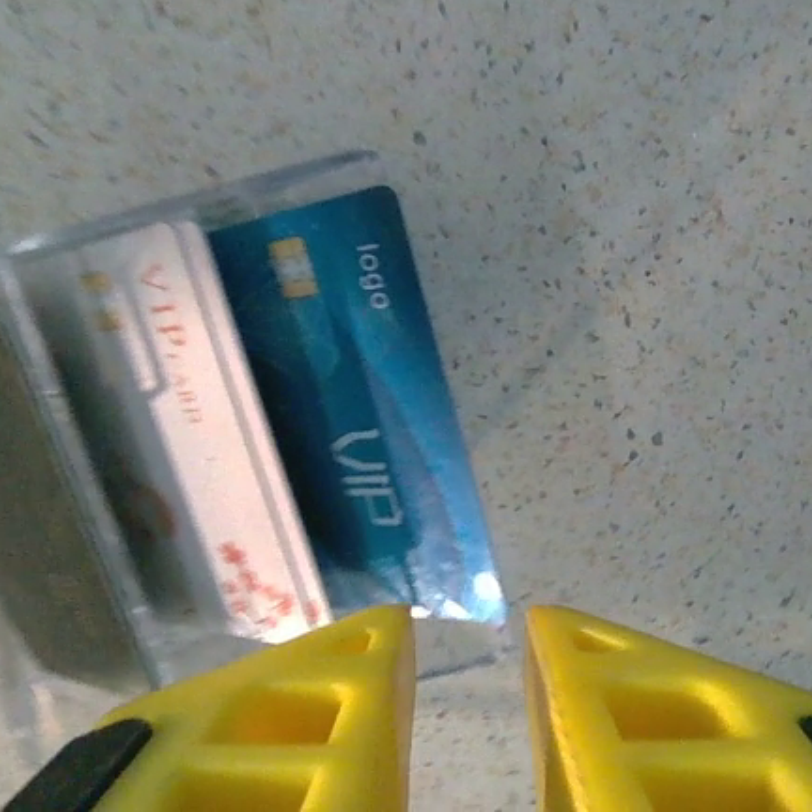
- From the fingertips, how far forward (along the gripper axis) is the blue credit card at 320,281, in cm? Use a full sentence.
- Ignoring sideways offset, the blue credit card at 320,281 is ahead of the fingertips along the gripper's axis by 5.9 centimetres.
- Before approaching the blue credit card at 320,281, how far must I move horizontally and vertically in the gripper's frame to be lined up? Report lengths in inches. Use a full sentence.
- To center the blue credit card at 320,281 on the tool axis, the gripper moves 1.1 inches to the left and 1.1 inches up.
